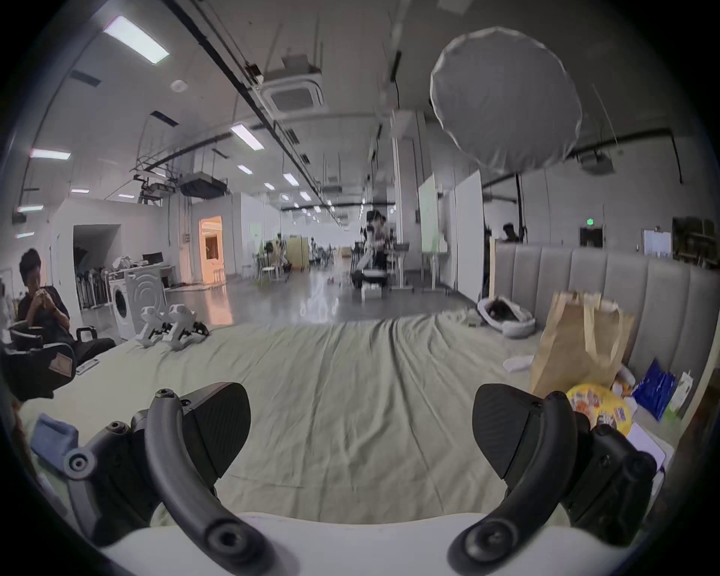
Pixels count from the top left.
Which object has the greater depth, the spot at (216, 148) or the spot at (228, 132)?
Answer: the spot at (216, 148)
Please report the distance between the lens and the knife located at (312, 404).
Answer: There isn't a knife in this view.
Locate the sheet with one point.
Answer: (361, 425)
